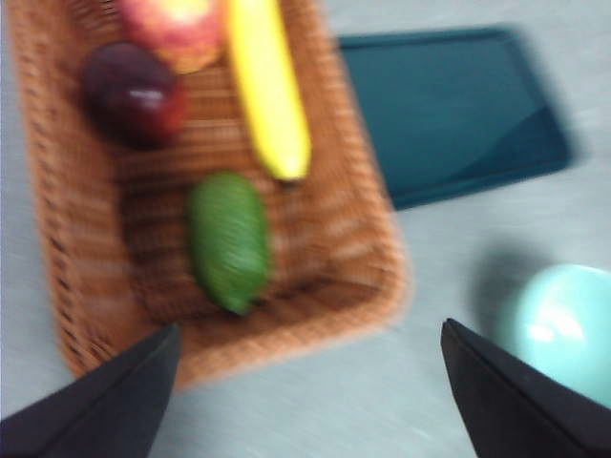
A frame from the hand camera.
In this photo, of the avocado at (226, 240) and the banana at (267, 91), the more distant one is the banana.
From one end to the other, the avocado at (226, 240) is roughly eighty-eight millimetres.
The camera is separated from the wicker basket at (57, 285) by two hundred twenty-one millimetres.
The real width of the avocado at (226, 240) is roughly forty-eight millimetres.
